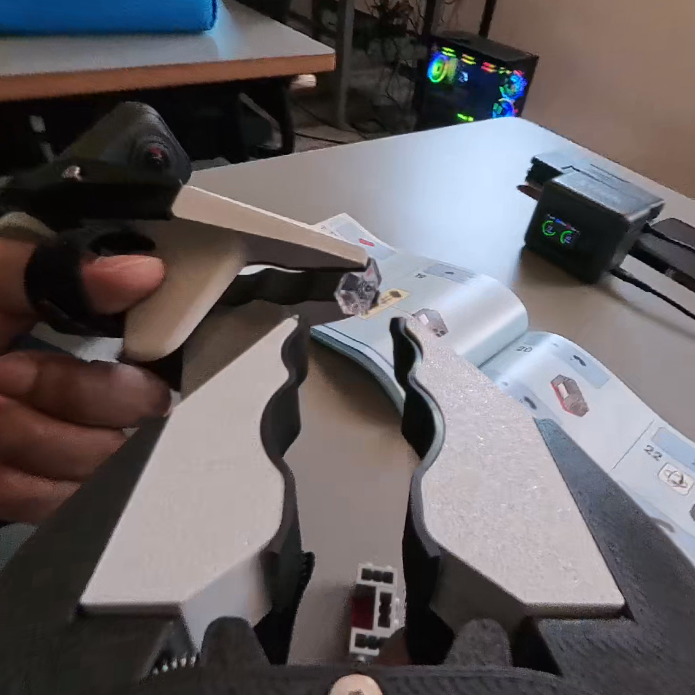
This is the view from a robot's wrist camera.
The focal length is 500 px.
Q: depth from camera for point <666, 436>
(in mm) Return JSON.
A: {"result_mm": 287}
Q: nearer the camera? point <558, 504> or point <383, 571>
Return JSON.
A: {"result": "point <558, 504>"}
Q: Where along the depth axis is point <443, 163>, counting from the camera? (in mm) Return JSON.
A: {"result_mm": 547}
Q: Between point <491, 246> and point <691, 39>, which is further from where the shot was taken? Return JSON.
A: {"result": "point <691, 39>"}
